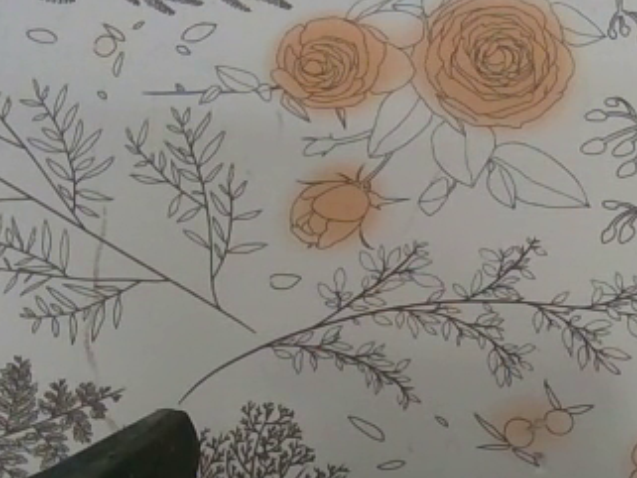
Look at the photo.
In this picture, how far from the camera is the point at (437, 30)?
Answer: Close to 20.1 cm.
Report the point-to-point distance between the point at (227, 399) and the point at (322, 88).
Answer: I'd say 8.0 cm.
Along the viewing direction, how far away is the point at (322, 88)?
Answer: Depth: 19.9 cm.
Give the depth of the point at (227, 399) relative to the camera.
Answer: 17.4 cm.
